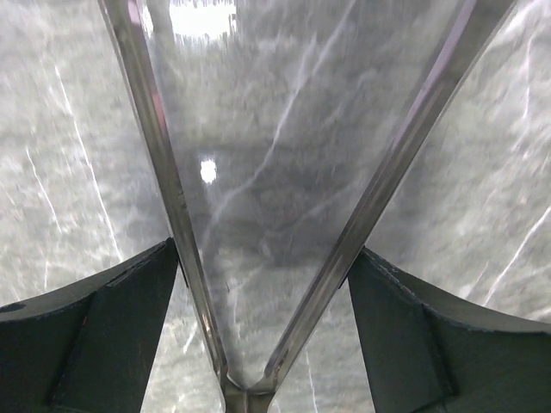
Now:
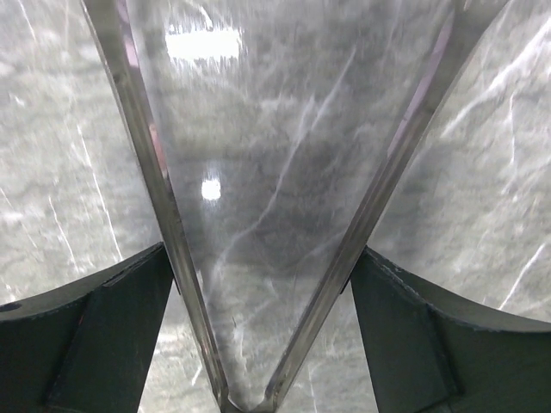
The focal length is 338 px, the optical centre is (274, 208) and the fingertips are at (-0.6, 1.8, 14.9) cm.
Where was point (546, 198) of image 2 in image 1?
out of view
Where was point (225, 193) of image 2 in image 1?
[218, 146]
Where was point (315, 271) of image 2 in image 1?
[313, 232]
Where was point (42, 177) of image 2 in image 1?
[18, 126]
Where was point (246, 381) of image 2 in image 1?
[240, 349]
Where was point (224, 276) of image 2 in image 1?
[217, 237]
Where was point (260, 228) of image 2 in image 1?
[256, 185]
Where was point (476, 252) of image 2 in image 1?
[482, 214]
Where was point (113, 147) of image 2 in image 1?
[95, 92]
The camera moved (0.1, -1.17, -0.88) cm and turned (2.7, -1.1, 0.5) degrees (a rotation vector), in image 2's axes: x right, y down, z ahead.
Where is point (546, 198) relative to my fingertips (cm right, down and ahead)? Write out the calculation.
Match in image 1: out of view, so can't triangulate
Estimated depth ≈ 14.2 cm
Right of the camera ≈ 11.6 cm
Down from the camera ≈ -0.4 cm
Offset = (right, down, depth) − fingertips = (11.6, -0.4, 14.2) − (-0.6, 1.8, 14.9) = (12.2, -2.2, -0.7) cm
Between the fingers? no
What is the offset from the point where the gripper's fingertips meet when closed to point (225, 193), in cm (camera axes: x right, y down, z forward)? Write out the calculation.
Match in image 1: (218, 146)
Lens distortion: small
Without the rotation = (218, 146) rotated by (-2.7, 1.1, -0.5) degrees = (225, 163)
Disparity in y = 163 − 193 = -30 px
Pixels from centre = 163 − 208 = -45 px
Depth = (focal length × move down − pixels from centre × move ahead) ÷ disparity = (338 × (-1.17) − (-45) × (-0.88)) ÷ (-30) = (-395.46 − 39.6) ÷ (-30) = -435.06 ÷ (-30) = 14.5 cm
Right of the camera = (x − centre x) × depth ÷ focal length = (225 − 274) × 14.5 ÷ 338 = -2.1 cm
Down from the camera = (y − centre y) × depth ÷ focal length = (193 − 208) × 14.5 ÷ 338 = -0.6 cm
Offset = (right, down, depth) − fingertips = (-2.1, -0.6, 14.5) − (-0.6, 1.8, 14.9) = (-1.5, -2.4, -0.4) cm
Between the fingers? no
